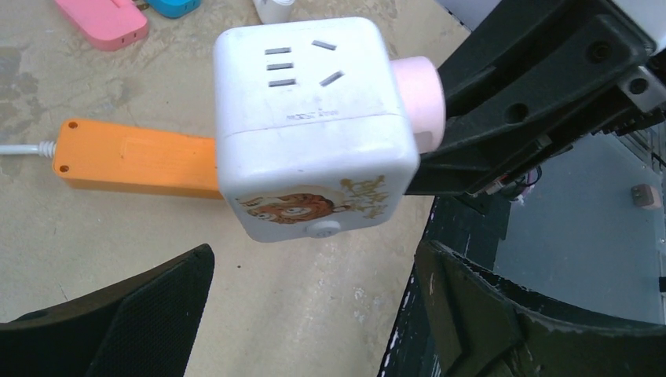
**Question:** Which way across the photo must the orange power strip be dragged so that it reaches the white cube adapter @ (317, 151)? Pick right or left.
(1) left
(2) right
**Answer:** 2

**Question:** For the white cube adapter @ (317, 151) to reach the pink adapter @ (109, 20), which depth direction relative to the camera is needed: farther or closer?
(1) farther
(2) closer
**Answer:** 1

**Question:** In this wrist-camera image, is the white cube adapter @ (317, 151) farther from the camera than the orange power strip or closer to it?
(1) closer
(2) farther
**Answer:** 1

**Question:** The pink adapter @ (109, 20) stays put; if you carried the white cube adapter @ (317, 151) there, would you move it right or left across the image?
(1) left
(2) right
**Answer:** 1

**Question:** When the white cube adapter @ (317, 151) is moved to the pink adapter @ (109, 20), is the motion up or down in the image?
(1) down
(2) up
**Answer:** 2

